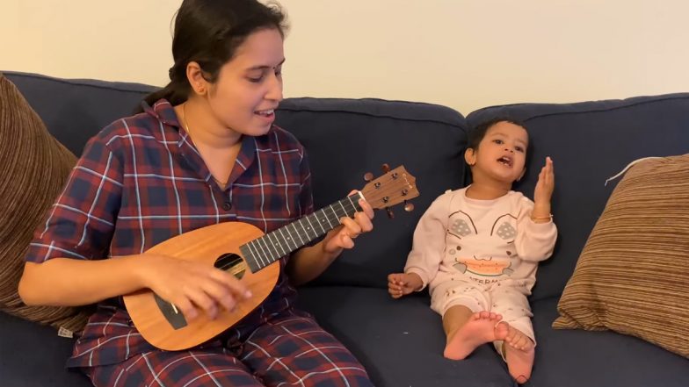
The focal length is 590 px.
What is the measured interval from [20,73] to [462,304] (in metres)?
1.38

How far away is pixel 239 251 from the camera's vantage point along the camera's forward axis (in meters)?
1.25

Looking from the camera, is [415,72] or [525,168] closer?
[525,168]

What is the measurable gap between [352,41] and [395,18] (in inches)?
6.3

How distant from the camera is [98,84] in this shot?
1673 millimetres

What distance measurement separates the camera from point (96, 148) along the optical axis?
1.21 metres

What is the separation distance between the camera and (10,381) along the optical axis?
1149 millimetres

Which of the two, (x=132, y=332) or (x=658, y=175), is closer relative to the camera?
(x=132, y=332)

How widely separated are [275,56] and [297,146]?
0.28 m

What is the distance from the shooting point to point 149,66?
6.77 ft

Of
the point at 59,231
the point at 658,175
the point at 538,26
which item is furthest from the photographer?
the point at 538,26

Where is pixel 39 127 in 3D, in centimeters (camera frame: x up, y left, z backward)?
(15, 68, -132)

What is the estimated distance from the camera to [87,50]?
2.05 metres

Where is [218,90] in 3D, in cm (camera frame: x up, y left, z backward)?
(22, 26, -124)

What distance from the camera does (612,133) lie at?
1.70 m

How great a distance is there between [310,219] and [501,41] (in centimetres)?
113

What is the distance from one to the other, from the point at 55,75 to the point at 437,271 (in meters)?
1.50

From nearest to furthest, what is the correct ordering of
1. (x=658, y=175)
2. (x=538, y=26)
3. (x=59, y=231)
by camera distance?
(x=59, y=231) < (x=658, y=175) < (x=538, y=26)

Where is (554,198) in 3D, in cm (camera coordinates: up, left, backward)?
(-1, -60, -168)

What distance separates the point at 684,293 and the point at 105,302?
4.15 ft

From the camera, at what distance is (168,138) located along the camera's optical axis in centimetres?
129

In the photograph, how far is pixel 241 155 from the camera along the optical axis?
133cm

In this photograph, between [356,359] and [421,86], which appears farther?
[421,86]
